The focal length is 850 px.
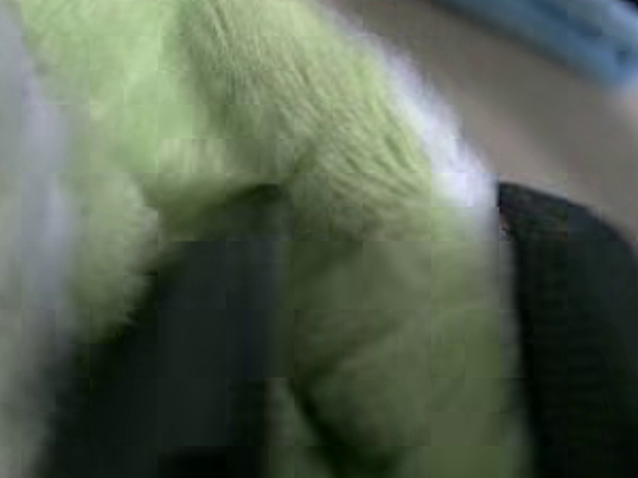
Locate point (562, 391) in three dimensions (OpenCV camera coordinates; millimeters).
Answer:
(21, 13, 75)

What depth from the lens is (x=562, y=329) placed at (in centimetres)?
7.6

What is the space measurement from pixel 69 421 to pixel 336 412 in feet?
0.094

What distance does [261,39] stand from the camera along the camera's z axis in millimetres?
92

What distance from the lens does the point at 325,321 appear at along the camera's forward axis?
0.088 m

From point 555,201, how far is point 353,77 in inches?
0.98

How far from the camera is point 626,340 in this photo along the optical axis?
6.9cm

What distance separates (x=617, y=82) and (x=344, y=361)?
10.40 inches

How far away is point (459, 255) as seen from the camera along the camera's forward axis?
0.084 meters

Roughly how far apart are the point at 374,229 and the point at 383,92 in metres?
0.015

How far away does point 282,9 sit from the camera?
9.4 cm

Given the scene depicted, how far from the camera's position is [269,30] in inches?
3.62

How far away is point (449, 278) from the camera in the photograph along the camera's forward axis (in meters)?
0.083

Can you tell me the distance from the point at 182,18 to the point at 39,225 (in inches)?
1.43

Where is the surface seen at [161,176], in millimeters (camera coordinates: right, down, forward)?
(-17, -7, 89)

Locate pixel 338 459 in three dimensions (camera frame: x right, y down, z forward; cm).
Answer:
(0.2, 2.2, 8.7)

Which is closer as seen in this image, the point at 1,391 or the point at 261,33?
the point at 1,391

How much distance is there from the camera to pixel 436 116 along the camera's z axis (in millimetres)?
94
